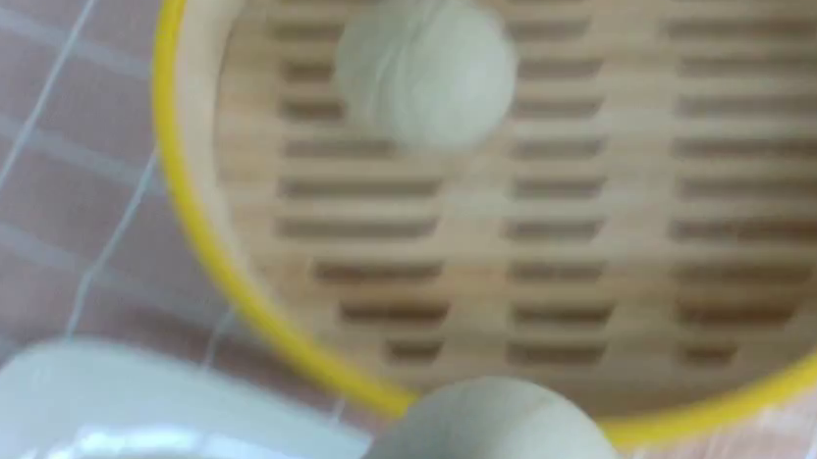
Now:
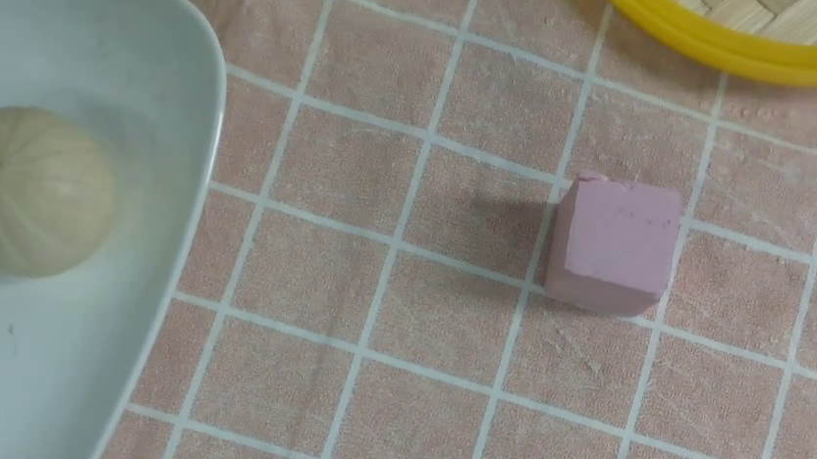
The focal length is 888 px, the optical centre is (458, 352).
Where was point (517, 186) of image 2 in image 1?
out of view
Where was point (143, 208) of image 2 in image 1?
out of view
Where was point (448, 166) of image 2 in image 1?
out of view
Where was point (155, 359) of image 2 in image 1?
out of view
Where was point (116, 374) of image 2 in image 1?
out of view
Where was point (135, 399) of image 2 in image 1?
out of view
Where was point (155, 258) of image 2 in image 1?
out of view
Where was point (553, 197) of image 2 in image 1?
out of view
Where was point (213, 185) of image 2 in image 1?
out of view
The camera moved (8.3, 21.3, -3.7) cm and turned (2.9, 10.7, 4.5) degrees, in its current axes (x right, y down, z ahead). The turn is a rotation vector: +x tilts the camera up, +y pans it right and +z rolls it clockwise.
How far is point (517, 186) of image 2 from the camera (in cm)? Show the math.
In image 1: out of view, so can't triangulate
Depth ≈ 31.8 cm
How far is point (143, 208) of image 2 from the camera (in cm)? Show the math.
In image 1: out of view, so can't triangulate
Depth ≈ 29.5 cm
